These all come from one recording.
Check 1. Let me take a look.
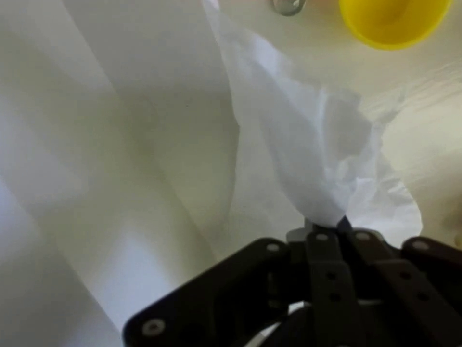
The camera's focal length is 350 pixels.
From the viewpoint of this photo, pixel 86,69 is 238mm away.
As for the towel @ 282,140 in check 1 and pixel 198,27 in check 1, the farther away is pixel 198,27 in check 1.
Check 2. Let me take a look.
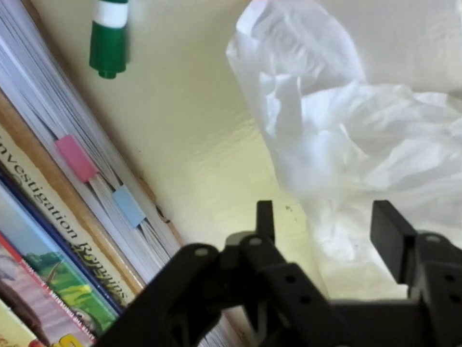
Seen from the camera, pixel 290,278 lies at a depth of 96mm.
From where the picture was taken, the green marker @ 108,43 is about 188mm away.
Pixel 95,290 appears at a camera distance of 230mm.
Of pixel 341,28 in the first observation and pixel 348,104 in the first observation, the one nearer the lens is pixel 348,104 in the first observation.
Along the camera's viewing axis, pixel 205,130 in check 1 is 263mm out.
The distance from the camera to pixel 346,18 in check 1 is 198mm.
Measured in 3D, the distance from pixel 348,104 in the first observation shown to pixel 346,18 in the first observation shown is 89mm.
